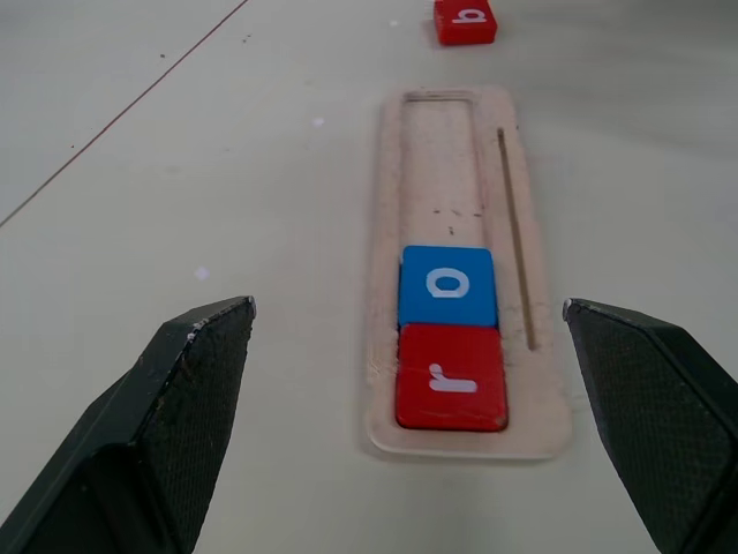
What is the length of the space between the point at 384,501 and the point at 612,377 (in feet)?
0.203

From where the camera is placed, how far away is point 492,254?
15.7 centimetres

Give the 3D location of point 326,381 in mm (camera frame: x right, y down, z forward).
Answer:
(-12, 30, 132)

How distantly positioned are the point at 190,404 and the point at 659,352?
0.073 meters

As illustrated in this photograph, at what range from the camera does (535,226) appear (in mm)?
165

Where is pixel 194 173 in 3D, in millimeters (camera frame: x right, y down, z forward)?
(-72, -44, 187)

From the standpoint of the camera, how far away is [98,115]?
0.212 m

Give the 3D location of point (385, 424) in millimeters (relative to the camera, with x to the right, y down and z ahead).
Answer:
(4, 39, 123)

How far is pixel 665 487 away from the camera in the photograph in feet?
0.226

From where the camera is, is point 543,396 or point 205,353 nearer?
point 205,353

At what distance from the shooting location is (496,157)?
0.184m

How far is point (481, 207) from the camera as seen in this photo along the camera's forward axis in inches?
6.69

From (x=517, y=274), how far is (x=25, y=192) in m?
0.199

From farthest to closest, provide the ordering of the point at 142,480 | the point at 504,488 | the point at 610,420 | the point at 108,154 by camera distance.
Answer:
the point at 108,154, the point at 504,488, the point at 610,420, the point at 142,480

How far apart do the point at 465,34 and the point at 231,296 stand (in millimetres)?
175

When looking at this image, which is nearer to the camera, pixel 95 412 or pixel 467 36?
pixel 95 412

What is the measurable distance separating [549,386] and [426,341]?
1.43 inches

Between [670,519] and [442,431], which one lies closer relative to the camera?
[670,519]

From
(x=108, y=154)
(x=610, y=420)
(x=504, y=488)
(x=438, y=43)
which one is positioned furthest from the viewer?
(x=438, y=43)

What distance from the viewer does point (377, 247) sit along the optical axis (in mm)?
161

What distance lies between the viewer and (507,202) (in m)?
0.173

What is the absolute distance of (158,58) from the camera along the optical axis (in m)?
0.235
